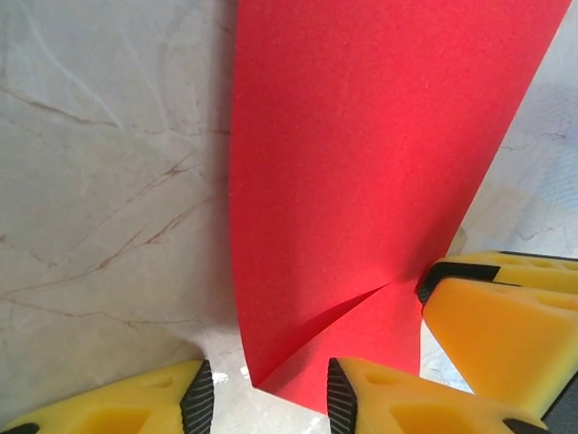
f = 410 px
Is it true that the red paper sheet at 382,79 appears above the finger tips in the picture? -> Yes.
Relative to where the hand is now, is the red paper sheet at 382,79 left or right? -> With the gripper as reference, the red paper sheet at 382,79 sits to the right.
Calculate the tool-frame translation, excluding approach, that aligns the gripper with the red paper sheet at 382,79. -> To line the gripper up with the red paper sheet at 382,79 in its own frame, it should move 2.3 centimeters to the right and 6.2 centimeters up.
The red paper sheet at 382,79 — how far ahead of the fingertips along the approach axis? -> Counting only the direction the gripper points, the red paper sheet at 382,79 is ahead of the jaw tips by 1.9 centimeters.
